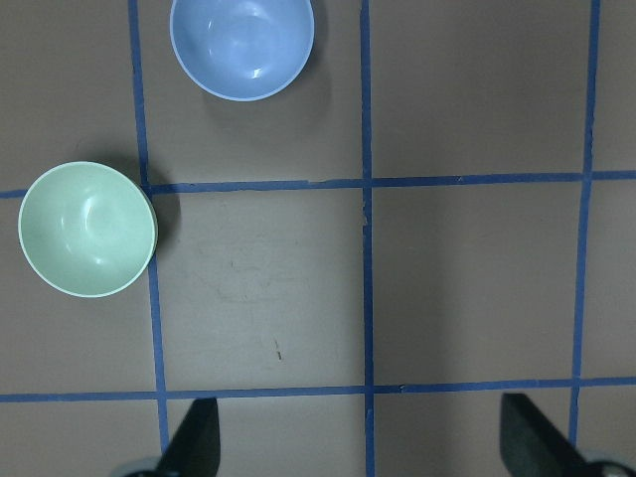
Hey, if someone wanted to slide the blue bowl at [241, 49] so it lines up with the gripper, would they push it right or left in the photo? right
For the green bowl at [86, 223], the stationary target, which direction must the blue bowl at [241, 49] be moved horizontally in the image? left
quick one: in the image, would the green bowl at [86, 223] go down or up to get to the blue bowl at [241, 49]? up
